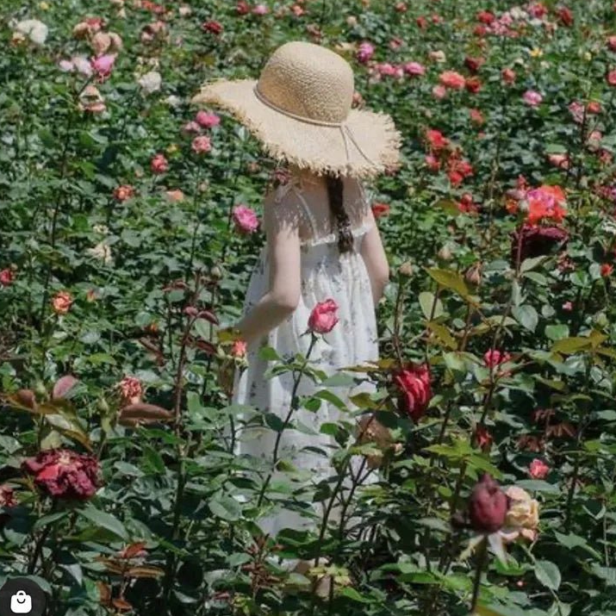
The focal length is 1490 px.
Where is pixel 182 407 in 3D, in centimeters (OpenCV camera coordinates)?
(-27, 22, 325)

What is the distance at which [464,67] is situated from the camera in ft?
21.9

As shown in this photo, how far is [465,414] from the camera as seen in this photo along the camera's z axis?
245 cm

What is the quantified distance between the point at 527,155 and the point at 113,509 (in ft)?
11.3

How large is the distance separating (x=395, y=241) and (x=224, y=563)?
7.47 ft

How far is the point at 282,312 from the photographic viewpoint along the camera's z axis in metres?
2.99

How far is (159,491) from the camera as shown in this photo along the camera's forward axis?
2.35 meters

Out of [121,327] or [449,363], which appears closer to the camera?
[449,363]

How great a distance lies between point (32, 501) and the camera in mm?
2035

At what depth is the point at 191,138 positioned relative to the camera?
5096 mm

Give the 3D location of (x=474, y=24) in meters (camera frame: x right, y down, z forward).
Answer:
(0.89, -1.52, 7.96)

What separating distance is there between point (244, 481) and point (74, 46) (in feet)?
13.6

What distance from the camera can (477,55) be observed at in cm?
690

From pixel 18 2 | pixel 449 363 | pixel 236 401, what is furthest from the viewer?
pixel 18 2

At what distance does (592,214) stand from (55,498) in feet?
7.82

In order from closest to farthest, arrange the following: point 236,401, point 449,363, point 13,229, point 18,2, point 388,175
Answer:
point 449,363, point 236,401, point 13,229, point 388,175, point 18,2

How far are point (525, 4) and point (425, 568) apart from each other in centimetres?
672

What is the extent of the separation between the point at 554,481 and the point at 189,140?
2795 millimetres

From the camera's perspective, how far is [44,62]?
18.0 feet

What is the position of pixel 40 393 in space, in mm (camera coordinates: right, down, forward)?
(-364, 116, 2024)

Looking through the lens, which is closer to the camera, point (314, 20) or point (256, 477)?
point (256, 477)

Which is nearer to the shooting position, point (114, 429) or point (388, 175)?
point (114, 429)

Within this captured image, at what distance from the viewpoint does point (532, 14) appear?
25.3 feet
